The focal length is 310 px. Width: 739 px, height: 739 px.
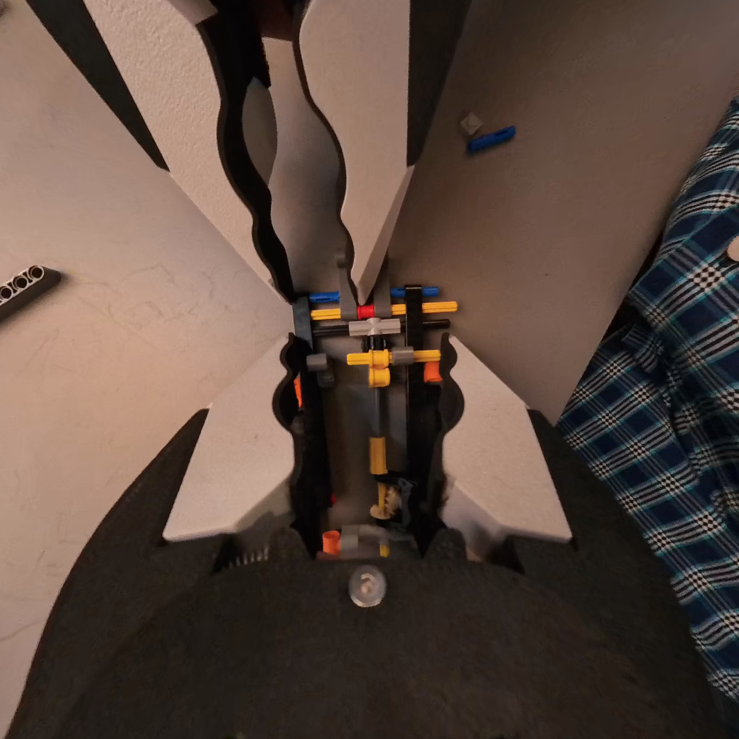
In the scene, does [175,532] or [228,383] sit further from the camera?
[228,383]

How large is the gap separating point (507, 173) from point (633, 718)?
190 millimetres

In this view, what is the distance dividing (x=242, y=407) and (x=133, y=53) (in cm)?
8.9

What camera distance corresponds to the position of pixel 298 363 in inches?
5.68

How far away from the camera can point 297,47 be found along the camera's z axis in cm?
7.1

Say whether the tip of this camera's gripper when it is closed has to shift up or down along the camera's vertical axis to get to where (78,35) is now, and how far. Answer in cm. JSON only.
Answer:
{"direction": "up", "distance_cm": 6.0}

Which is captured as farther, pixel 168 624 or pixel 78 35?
pixel 78 35

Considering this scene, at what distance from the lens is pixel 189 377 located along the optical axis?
0.15 metres

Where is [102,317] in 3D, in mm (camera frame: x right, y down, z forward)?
(-128, -25, 149)

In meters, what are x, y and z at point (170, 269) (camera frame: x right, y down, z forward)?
(-0.097, -0.049, 0.151)

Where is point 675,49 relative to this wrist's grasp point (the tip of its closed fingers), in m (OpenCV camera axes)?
(0.159, -0.151, 0.010)

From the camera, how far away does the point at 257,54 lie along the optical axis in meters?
0.10

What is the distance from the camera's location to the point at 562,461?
0.07 metres

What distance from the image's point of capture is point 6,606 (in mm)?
146

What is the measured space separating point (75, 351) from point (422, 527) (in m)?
0.18

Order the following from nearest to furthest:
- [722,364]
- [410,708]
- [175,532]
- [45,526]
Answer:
1. [410,708]
2. [175,532]
3. [722,364]
4. [45,526]

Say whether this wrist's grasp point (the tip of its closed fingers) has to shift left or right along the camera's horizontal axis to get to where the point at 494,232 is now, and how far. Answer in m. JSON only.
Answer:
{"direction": "right", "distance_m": 0.064}

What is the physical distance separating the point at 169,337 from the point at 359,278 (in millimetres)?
99

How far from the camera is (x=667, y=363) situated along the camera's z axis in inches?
6.51

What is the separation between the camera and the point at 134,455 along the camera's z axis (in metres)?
0.15

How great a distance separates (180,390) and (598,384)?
0.774 ft

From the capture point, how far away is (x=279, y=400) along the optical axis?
0.311 ft

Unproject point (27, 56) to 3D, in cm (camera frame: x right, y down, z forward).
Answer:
(-16.2, -14.8, 14.7)

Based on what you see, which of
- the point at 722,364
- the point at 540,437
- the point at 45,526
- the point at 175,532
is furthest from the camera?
the point at 45,526

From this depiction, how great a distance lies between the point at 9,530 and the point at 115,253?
5.52 inches

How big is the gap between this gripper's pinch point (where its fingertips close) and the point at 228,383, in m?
0.07

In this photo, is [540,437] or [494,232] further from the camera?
[494,232]
